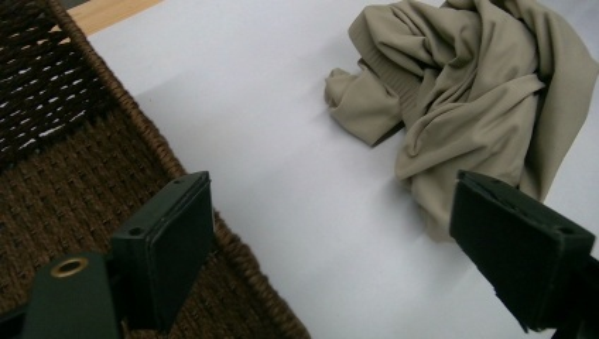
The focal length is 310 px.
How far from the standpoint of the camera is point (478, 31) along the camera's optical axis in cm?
21.4

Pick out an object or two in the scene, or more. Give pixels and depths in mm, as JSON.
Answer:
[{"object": "cloth", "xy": [466, 99], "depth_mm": 208}]

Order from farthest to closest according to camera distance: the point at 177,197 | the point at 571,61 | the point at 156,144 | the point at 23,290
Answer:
the point at 23,290 > the point at 571,61 > the point at 156,144 > the point at 177,197

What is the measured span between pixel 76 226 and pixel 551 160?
0.34m

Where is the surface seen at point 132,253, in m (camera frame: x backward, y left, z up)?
(-0.063, 0.034, -0.017)

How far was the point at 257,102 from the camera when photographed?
305 mm

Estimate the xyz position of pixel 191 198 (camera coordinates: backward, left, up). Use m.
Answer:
(-0.082, 0.029, -0.008)

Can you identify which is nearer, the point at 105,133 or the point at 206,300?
the point at 206,300

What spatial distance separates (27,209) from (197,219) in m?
0.25

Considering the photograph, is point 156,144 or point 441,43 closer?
point 156,144

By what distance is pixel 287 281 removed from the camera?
227 mm

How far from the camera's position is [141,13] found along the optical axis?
0.37 m

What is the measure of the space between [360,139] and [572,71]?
15.2 cm

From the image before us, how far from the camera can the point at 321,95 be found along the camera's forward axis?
1.017ft

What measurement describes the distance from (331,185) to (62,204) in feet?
0.72

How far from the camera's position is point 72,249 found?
22.9 centimetres

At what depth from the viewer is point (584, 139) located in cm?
28.7

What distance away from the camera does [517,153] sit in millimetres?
185
